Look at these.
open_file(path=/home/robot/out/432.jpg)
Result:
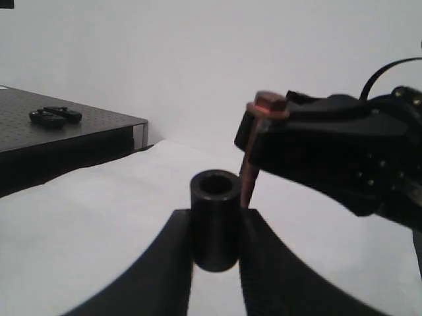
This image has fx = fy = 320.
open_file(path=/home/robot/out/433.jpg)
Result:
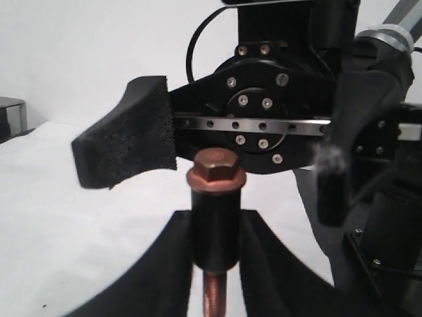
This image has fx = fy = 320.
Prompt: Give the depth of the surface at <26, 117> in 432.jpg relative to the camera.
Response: About 731 millimeters from the camera.

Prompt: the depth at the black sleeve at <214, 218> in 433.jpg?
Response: 103 millimeters from the camera.

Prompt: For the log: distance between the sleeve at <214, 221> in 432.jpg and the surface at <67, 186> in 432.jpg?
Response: Approximately 510 millimeters.

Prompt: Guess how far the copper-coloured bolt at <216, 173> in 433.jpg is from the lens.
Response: It's 101 millimeters away.

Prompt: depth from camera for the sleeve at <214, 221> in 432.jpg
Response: The camera is 105 millimeters from the sleeve at <214, 221> in 432.jpg.

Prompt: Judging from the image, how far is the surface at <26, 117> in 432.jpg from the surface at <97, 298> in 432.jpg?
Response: Roughly 775 millimeters in a straight line.

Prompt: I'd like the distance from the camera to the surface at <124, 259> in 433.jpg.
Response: Approximately 353 millimeters.

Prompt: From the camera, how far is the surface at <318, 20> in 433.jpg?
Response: Estimated at 168 millimeters.

